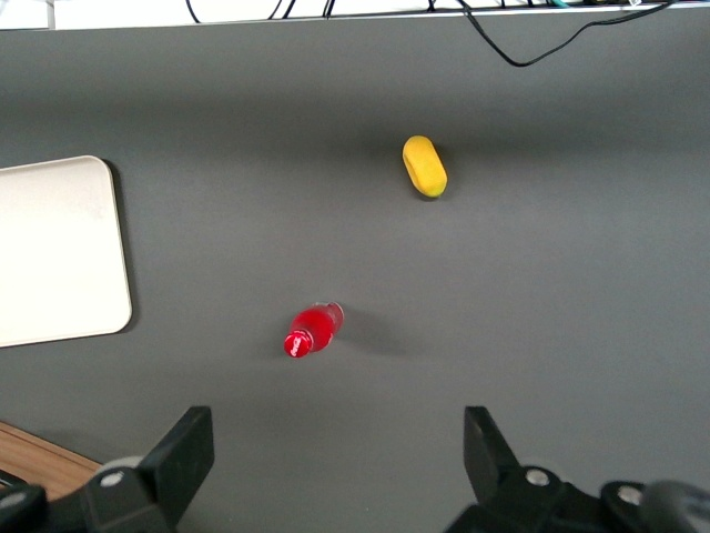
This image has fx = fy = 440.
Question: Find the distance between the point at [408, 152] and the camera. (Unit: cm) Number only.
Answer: 58.7

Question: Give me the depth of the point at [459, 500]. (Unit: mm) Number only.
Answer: 672

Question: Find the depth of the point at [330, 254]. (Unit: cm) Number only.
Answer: 63.7

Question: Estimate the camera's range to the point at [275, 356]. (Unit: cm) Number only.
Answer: 65.2

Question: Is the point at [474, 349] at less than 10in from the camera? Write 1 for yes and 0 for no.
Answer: 0

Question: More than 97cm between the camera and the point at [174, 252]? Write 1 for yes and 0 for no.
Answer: 0

